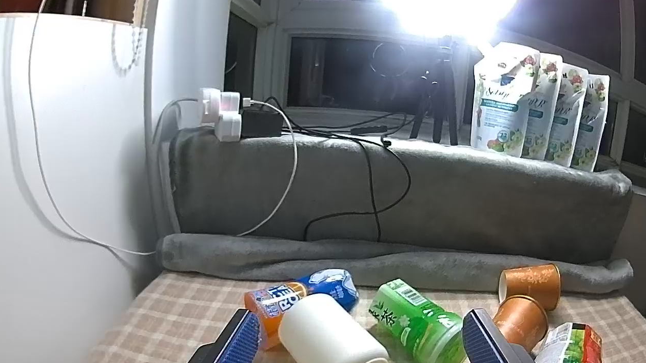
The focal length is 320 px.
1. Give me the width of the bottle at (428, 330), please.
Approximately 56 mm
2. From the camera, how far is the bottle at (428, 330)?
Approximately 294 mm
